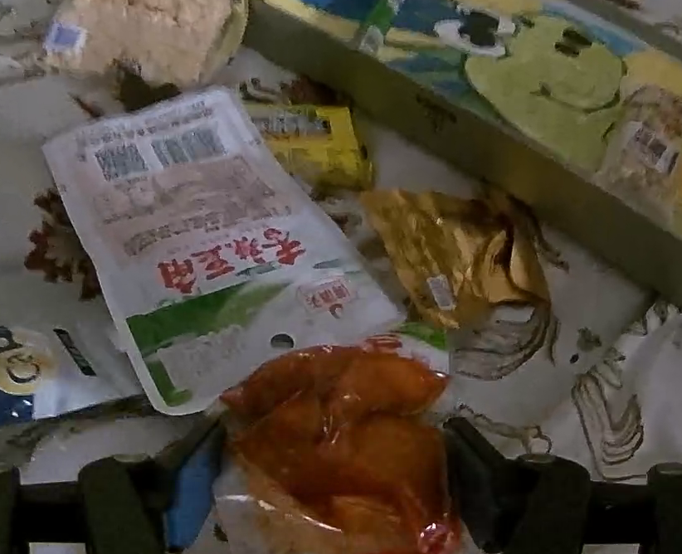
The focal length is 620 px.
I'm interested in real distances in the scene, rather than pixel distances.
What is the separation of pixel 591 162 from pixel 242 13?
0.217m

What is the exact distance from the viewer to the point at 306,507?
0.114 m

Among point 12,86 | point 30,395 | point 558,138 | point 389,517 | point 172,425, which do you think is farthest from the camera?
point 558,138

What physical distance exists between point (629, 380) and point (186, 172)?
204 mm

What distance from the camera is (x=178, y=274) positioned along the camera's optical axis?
22.1 cm

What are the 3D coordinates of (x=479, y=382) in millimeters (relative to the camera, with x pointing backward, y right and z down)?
(-245, 56, 43)

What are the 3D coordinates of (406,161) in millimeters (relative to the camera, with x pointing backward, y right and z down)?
(-320, 34, -60)

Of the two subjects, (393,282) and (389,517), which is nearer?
(389,517)

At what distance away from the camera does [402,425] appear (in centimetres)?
13.1

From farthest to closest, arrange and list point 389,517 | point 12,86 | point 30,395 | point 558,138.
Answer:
point 558,138, point 12,86, point 30,395, point 389,517

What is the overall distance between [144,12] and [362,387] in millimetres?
270

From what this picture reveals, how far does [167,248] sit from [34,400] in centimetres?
7.8

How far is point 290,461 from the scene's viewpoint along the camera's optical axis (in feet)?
0.410

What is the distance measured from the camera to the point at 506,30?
0.428 m

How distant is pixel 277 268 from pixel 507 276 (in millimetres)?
105

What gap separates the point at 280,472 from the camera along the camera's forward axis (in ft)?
0.405

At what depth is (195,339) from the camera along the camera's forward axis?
0.662 feet

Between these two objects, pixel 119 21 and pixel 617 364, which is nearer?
pixel 617 364

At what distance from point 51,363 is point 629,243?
245 millimetres

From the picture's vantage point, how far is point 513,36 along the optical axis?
0.422 meters

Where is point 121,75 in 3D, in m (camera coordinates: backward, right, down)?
(-0.305, -0.117, -0.108)

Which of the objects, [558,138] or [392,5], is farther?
[392,5]

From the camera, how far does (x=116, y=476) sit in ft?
0.283
